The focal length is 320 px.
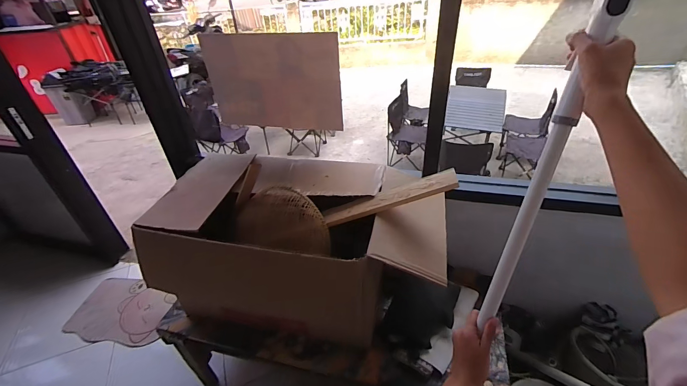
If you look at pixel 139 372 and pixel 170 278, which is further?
pixel 139 372

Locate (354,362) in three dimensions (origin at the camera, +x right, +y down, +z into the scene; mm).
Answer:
(35, 536, 1008)

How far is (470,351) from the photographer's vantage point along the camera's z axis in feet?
1.620

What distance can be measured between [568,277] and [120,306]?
7.037ft

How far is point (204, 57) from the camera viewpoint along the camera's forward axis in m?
1.103

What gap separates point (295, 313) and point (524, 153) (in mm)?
2211

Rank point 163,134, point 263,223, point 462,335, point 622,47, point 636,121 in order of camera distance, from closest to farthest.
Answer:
point 636,121 → point 622,47 → point 462,335 → point 263,223 → point 163,134

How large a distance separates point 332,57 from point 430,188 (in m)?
0.502

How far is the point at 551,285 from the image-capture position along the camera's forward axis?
51.49 inches

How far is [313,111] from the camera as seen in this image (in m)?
1.099

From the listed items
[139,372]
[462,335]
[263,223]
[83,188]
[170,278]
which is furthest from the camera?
[83,188]

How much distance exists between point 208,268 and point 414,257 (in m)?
0.691

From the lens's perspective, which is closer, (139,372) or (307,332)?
(307,332)

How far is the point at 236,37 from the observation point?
105.4 cm

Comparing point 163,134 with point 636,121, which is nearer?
point 636,121

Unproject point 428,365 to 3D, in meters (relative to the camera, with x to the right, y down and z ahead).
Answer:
(0.259, 0.525, 0.969)

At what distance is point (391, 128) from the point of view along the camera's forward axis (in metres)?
2.615

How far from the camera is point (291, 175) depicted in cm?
109.6

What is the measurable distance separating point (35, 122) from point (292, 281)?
5.141ft

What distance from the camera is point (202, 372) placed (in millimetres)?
1349

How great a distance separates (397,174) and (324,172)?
245 millimetres

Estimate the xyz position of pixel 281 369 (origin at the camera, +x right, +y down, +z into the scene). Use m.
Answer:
(-0.275, 0.788, 1.424)

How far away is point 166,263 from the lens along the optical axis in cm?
99.9
